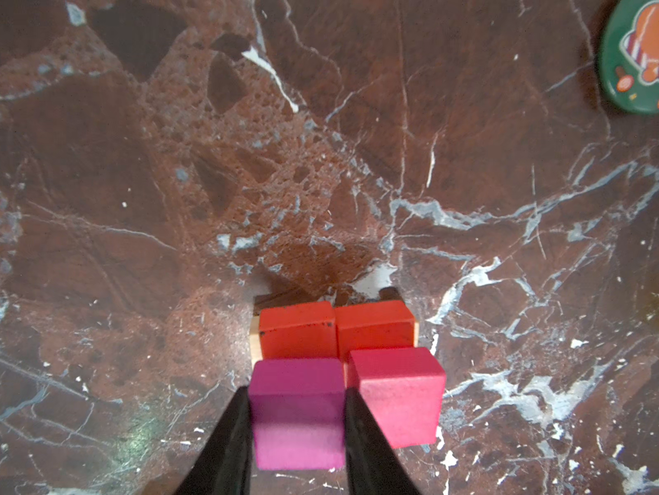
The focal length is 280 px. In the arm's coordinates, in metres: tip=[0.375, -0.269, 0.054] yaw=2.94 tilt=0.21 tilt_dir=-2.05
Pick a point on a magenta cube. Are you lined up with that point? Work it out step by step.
Magenta cube: pixel (295, 411)
Spot straight below the gripper: (299, 407)
Offset right in the image ≈ -0.002 m
Offset up in the image ≈ 0.006 m
Image right, in the arm's axes = (cos(yaw), sin(yaw)) = (cos(2.94), sin(2.94)) = (-0.980, 0.200)
Image up, in the arm's axes = (-sin(yaw), cos(yaw)) = (-0.200, -0.980)
Move = offset right × image right + offset up × image up = -0.002 × (-0.980, 0.200) + 0.006 × (-0.200, -0.980) = (0.001, -0.006) m
New position = tip + move = (0.375, -0.269) + (0.001, -0.006) = (0.376, -0.275) m
Length of the move = √(0.001² + (-0.006)²) = 0.006 m
Lined up (within 0.02 m)? 0.006 < 0.02, so yes
